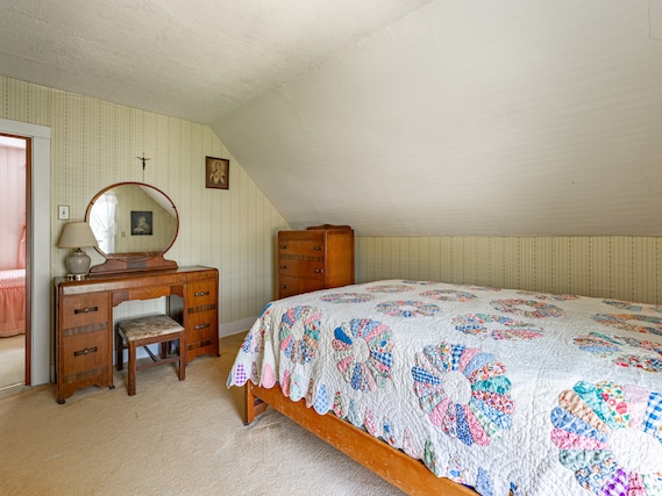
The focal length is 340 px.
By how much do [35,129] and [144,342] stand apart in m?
1.85

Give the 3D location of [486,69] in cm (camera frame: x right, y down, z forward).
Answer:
(84, -97, 180)

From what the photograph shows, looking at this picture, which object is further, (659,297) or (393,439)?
(659,297)

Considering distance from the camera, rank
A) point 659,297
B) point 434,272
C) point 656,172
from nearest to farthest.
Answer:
point 656,172 < point 659,297 < point 434,272

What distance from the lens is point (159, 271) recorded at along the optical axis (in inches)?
123

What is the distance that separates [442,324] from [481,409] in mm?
450

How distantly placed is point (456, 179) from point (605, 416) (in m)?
1.93

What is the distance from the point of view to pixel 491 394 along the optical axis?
107cm

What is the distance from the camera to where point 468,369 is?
1154mm

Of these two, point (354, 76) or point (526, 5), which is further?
point (354, 76)

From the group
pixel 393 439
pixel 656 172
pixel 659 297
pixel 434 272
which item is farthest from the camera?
pixel 434 272

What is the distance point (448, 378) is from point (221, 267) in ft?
10.0

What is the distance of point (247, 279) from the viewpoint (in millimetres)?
4006

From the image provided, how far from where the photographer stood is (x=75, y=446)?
6.16 ft

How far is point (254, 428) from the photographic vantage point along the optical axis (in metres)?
2.04

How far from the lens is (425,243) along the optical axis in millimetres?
3325

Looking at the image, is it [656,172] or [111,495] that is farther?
[656,172]

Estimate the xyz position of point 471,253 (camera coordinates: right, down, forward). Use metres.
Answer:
(1.27, 0.05, 3.01)

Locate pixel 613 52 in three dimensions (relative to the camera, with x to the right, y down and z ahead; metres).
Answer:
(1.27, -0.87, 1.49)

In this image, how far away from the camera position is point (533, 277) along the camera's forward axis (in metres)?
2.68

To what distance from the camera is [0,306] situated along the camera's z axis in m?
3.61

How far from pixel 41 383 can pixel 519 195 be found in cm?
392

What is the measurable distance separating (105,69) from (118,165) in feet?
3.05
